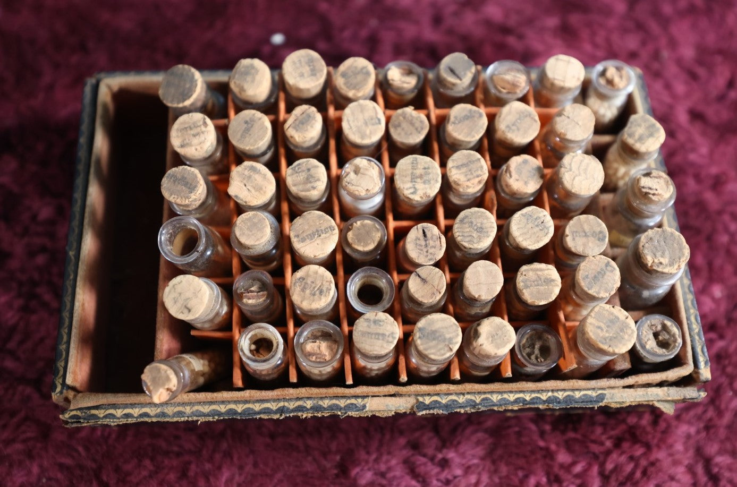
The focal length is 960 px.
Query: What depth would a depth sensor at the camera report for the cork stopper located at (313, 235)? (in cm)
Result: About 23.8 cm.
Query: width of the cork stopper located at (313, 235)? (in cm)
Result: About 1.2 cm.
